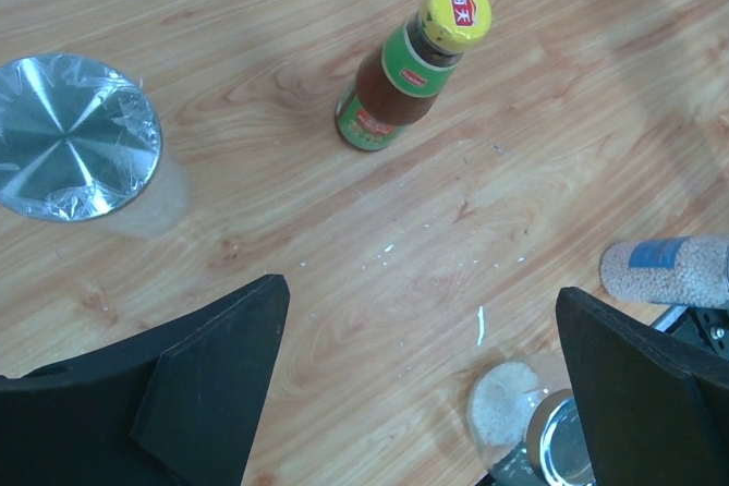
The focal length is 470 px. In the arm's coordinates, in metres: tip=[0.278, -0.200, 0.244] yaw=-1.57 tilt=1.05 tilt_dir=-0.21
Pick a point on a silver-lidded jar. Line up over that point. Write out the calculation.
Silver-lidded jar: pixel (61, 147)
Going straight down, the gripper lands at: (321, 291)
Offset right in the image ~ -0.126 m
Offset up in the image ~ 0.054 m
Image right, in the arm's axes = (cos(yaw), sin(yaw)) = (cos(-1.57), sin(-1.57)) = (0.001, -1.000)
Image up, in the arm's axes = (-sin(yaw), cos(yaw)) = (1.000, 0.001)
Move = offset right * image right + offset up * image up = -0.126 * (0.001, -1.000) + 0.054 * (1.000, 0.001) = (0.054, 0.126) m
New position = tip + move = (0.278, -0.200) + (0.054, 0.126) = (0.332, -0.074) m
Length of the move = sqrt(0.054**2 + 0.126**2) = 0.137 m
Lined up before moving (within 0.02 m)? 0.137 >= 0.02, so no
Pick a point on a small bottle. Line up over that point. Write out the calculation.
Small bottle: pixel (408, 67)
Going straight down, the gripper lands at: (321, 291)
Offset right in the image ~ 0.020 m
Offset up in the image ~ 0.118 m
Image right, in the arm's axes = (cos(yaw), sin(yaw)) = (cos(-1.57), sin(-1.57)) = (0.001, -1.000)
Image up, in the arm's axes = (-sin(yaw), cos(yaw)) = (1.000, 0.001)
Move = offset right * image right + offset up * image up = 0.020 * (0.001, -1.000) + 0.118 * (1.000, 0.001) = (0.118, -0.020) m
New position = tip + move = (0.278, -0.200) + (0.118, -0.020) = (0.396, -0.220) m
Length of the move = sqrt(0.118**2 + (-0.020)**2) = 0.120 m
Lined up before moving (within 0.02 m)? 0.120 >= 0.02, so no
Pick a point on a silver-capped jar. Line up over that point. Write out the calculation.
Silver-capped jar: pixel (726, 272)
Going straight down, the gripper lands at: (321, 291)
Offset right in the image ~ 0.273 m
Offset up in the image ~ 0.017 m
Image right, in the arm's axes = (cos(yaw), sin(yaw)) = (cos(-1.57), sin(-1.57)) = (0.001, -1.000)
Image up, in the arm's axes = (-sin(yaw), cos(yaw)) = (1.000, 0.001)
Move = offset right * image right + offset up * image up = 0.273 * (0.001, -1.000) + 0.017 * (1.000, 0.001) = (0.017, -0.273) m
New position = tip + move = (0.278, -0.200) + (0.017, -0.273) = (0.295, -0.473) m
Length of the move = sqrt(0.017**2 + (-0.273)**2) = 0.274 m
Lined up before moving (within 0.02 m)? 0.274 >= 0.02, so no
